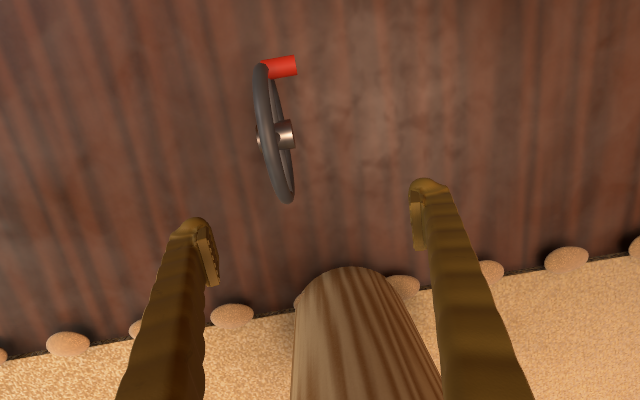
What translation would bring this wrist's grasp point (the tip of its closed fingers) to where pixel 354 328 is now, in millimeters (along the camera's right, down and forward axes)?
(39, 104, 65)

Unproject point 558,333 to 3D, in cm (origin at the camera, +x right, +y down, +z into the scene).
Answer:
(34.5, 19.3, 45.7)

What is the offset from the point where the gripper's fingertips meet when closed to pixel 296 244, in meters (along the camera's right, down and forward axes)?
(-0.025, 0.042, 0.185)

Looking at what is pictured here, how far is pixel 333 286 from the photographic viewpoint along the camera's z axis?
14.82 inches

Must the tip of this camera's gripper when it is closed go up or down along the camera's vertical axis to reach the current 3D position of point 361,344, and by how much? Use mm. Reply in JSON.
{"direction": "down", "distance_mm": 110}

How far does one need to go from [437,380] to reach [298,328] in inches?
6.16

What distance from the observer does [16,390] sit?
448mm

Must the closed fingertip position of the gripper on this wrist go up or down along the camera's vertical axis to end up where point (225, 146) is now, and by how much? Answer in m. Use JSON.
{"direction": "up", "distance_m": 0.081}

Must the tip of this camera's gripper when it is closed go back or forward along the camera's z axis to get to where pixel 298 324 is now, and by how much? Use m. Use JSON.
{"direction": "forward", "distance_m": 0.136}

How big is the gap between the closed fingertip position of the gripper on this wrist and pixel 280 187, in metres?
0.037

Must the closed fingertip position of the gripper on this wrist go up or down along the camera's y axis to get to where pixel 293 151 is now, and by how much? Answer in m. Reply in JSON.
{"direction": "up", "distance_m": 0.076}

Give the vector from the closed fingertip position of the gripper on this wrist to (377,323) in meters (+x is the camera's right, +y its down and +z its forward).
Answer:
(0.061, 0.102, 0.072)

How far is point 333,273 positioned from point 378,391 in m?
0.182

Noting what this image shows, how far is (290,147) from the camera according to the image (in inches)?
10.81

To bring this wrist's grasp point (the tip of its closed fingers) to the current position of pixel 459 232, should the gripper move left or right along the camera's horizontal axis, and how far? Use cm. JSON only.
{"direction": "right", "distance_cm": 7.0}

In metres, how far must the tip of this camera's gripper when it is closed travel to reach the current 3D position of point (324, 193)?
0.170

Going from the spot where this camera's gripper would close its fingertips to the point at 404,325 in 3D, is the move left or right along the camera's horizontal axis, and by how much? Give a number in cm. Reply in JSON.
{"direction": "right", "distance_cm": 9.2}

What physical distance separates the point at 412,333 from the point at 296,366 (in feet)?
0.391

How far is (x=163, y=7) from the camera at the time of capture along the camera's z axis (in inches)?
13.32

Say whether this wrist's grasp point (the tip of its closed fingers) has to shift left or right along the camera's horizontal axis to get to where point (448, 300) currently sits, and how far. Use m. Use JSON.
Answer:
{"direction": "right", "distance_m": 0.047}
